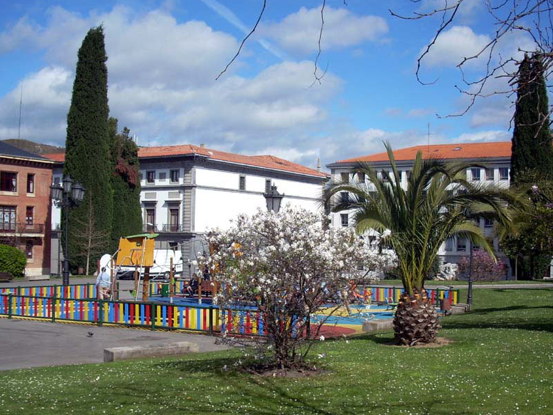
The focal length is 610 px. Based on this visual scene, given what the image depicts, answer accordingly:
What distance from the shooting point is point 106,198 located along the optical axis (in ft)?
178

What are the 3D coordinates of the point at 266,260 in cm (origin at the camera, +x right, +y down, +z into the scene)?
(-14, 78, 900)

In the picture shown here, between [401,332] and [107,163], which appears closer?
[401,332]

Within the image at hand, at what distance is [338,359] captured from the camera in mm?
10745

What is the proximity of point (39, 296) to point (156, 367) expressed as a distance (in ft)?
41.3

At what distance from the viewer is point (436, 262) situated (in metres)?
50.8

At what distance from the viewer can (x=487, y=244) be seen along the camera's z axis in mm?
14896

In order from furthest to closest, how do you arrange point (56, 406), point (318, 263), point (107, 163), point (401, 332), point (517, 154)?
point (107, 163), point (517, 154), point (401, 332), point (318, 263), point (56, 406)

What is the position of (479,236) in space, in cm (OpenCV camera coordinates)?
(492, 70, 1470)

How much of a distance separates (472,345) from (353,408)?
5832 mm

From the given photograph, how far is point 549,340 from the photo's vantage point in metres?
12.3

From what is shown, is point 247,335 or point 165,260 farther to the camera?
point 165,260

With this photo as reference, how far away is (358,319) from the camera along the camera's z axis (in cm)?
2301

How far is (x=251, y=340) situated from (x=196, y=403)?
241 centimetres

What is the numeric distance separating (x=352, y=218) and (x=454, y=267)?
1538 inches

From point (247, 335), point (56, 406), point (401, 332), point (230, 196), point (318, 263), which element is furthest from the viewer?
point (230, 196)

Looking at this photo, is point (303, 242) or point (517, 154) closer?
point (303, 242)

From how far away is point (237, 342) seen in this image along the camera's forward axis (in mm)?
9676

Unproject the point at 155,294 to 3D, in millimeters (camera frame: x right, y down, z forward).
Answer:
(-6364, 4565, 32536)

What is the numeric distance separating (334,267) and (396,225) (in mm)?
4907

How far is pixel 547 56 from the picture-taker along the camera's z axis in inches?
177

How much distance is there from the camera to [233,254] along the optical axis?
31.1 ft

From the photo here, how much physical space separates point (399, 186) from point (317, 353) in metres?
4.30
